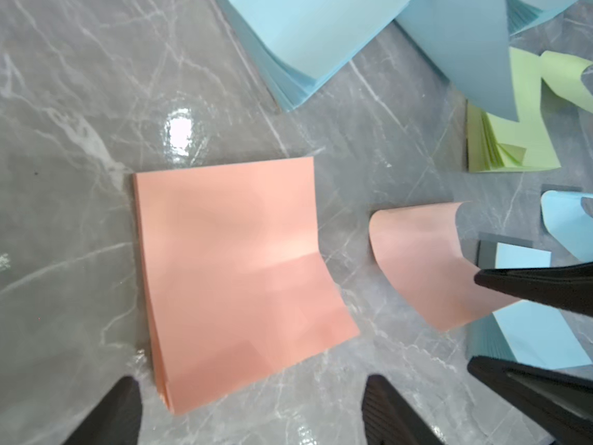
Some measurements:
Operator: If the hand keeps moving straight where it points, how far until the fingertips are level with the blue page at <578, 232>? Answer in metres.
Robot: 0.181 m from the fingertips.
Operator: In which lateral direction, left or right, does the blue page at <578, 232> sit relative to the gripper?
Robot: Pretty sure it's right.
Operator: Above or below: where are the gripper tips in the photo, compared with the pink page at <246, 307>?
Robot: In the photo, the gripper tips are below the pink page at <246, 307>.
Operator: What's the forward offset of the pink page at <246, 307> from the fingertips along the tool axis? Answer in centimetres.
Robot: 4.0 cm ahead.
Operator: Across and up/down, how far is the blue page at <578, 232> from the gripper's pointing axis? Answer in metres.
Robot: It's 0.268 m right and 0.065 m down in the gripper's frame.
